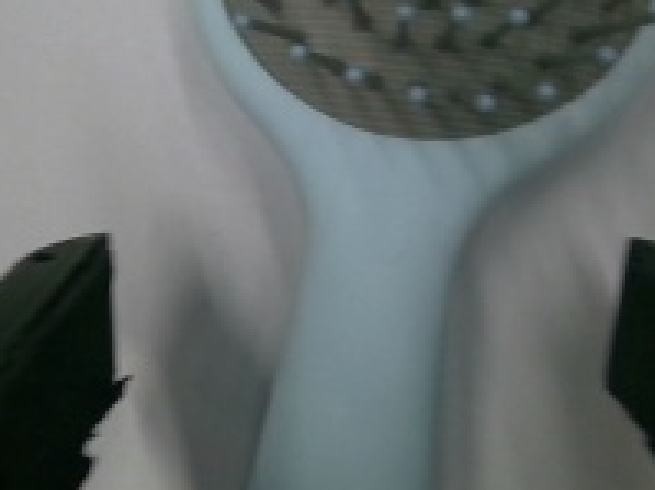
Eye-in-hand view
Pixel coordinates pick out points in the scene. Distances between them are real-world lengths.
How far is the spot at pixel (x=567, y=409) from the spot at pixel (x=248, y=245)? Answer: 5.3 centimetres
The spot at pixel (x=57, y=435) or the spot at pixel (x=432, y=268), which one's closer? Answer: The spot at pixel (x=57, y=435)
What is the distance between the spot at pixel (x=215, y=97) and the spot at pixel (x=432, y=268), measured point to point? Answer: 4.6 centimetres
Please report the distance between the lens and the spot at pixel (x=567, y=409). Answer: 10.7 centimetres
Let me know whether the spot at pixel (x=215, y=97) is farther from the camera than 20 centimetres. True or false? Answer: False
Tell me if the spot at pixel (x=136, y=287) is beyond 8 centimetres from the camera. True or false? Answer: True
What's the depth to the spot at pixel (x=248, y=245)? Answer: 11.2 centimetres
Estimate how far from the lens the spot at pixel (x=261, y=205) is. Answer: 11.3 centimetres
